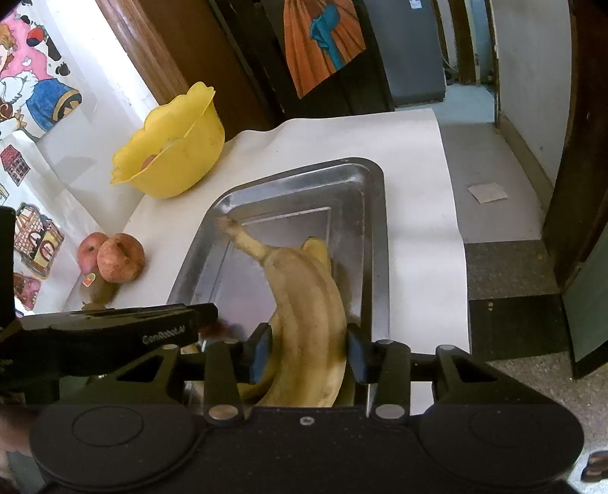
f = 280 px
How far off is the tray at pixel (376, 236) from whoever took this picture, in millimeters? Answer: 212 millimeters
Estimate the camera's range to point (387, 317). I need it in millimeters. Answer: 171 millimeters
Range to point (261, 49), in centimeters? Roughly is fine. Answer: 56 centimeters
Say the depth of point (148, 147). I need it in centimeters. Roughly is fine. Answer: 44 centimeters
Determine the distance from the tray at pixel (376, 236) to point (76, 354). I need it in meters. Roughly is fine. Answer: 0.21 meters
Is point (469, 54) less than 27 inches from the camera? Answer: No
